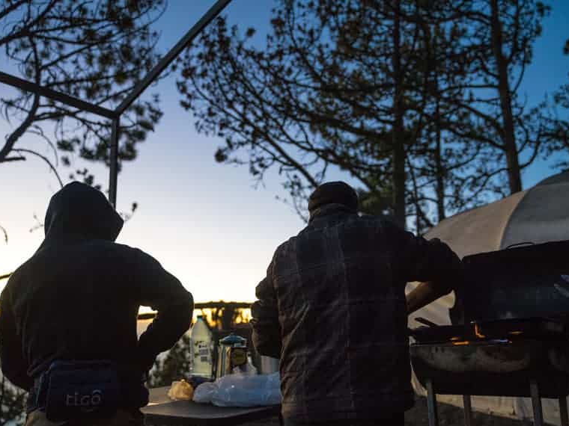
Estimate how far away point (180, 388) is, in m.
3.695
